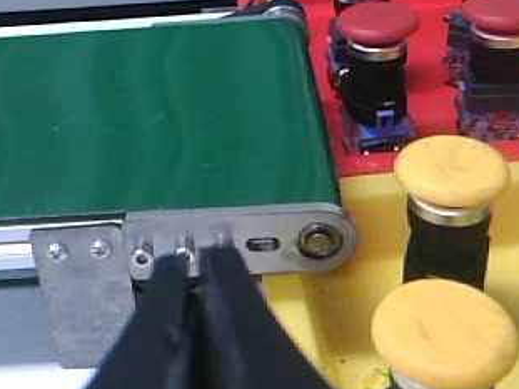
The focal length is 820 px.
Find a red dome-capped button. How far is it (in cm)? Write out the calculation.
Position in the image: (367, 22)
Opposite edges: (339, 24), (418, 24)
Apparent size = 418 − 339 = 79 px
Actual size ≈ 3.6 cm
Distance from the camera = focal length × actual size / apparent size = 820 × 3.6 / 79 = 37.4 cm
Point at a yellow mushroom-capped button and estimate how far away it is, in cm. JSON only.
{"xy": [446, 336], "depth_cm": 22.1}
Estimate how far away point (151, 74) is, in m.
0.38
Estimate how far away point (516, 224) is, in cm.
35.3
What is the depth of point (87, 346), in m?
0.32
